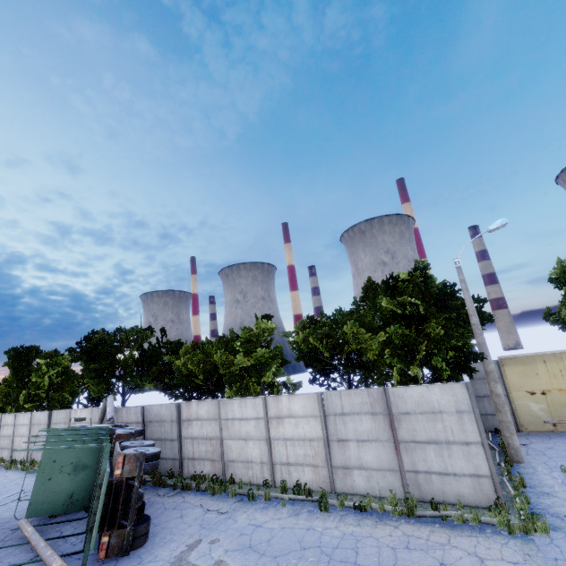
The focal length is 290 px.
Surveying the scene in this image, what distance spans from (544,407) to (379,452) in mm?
10862

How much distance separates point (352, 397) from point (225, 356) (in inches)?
321

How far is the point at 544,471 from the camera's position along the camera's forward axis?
1079cm

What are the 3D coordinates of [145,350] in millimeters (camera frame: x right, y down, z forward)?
(-11271, 5701, 23368)

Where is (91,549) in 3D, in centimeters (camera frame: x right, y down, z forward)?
(-551, 773, 817)

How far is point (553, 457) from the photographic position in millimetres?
11876

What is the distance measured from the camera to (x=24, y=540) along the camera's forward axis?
10626 mm

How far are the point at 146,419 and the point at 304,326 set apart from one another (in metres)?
10.7

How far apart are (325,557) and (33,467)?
23.1 m

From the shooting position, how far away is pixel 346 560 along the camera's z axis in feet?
24.6

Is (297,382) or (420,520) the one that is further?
(297,382)

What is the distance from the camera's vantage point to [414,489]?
9.93 m

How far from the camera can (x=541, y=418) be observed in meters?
14.9

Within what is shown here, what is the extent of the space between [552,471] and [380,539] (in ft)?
25.4

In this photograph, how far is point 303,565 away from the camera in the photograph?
24.6ft

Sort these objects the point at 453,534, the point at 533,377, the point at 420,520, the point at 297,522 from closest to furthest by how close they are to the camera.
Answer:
the point at 453,534 < the point at 420,520 < the point at 297,522 < the point at 533,377

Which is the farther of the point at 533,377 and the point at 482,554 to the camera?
the point at 533,377

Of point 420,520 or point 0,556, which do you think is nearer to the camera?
point 420,520

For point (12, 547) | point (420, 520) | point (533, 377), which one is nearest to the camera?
point (420, 520)

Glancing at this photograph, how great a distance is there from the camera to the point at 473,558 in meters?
7.01

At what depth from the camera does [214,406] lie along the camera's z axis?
14682 mm

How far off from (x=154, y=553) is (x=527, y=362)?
19008 millimetres

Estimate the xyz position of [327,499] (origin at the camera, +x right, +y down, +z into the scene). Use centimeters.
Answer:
(163, 806, 1054)
